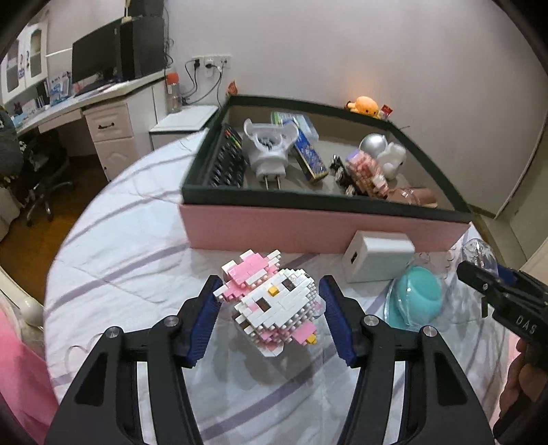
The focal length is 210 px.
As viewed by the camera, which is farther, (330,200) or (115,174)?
(115,174)

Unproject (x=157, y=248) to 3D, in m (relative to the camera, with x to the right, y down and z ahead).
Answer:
(-0.089, 0.018, 0.151)

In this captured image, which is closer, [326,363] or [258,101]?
[326,363]

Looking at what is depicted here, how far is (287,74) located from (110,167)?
45.32 inches

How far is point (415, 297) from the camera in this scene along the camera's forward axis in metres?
0.118

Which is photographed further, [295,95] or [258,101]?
[295,95]

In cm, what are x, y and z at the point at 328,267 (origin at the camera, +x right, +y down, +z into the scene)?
(4.7, 3.3, 15.9)

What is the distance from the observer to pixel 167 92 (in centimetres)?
96.5

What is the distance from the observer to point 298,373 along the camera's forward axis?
103 millimetres

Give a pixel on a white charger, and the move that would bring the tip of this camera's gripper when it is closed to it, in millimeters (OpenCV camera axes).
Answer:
(377, 260), offset (78, -10, 5)

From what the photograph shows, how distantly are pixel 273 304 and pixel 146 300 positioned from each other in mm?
93

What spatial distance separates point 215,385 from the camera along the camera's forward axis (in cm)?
9.3

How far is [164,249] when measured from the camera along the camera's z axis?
0.496 feet

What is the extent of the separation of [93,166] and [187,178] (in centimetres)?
202.7

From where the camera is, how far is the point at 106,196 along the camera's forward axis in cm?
18.2

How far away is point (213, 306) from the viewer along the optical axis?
0.325ft

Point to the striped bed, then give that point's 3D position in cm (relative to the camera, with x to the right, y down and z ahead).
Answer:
(120, 260), at (-11.9, 2.8, 13.7)

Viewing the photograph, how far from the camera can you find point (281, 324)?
0.083m

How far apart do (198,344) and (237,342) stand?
1.92 inches
